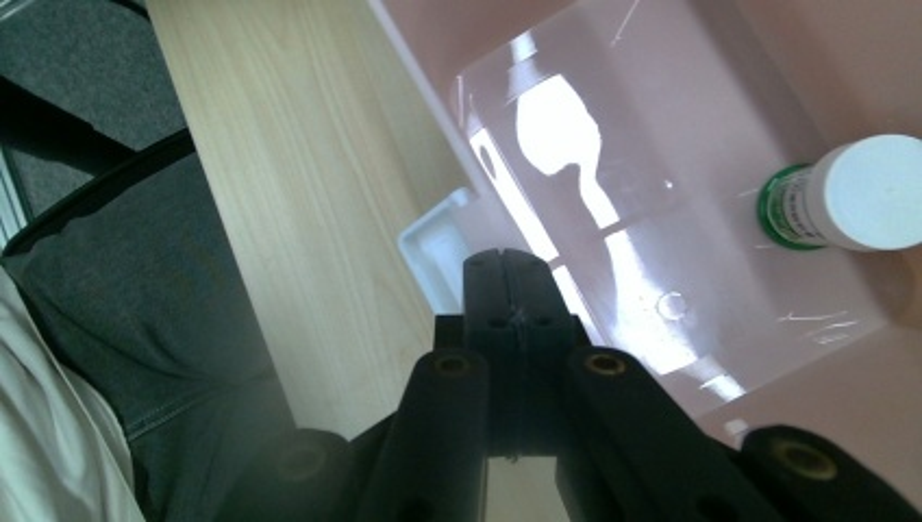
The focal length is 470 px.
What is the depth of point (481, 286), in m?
0.10
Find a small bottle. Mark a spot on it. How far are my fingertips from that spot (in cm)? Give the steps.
Where the fingertips would meet: pixel (497, 288), depth ≈ 11.2 cm
Small bottle: pixel (857, 196), depth ≈ 16.4 cm
Forward = object depth - fingertip depth = 16.4 - 11.2 = 5.2 cm
Right of the fingertips ≈ 13.1 cm
Down from the fingertips ≈ -2.9 cm
Distance = √(forward² + right² + down²) = √(5.2² + 13.1² + (-2.9)²) = 14.4 cm
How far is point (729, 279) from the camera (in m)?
0.22
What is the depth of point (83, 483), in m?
0.30
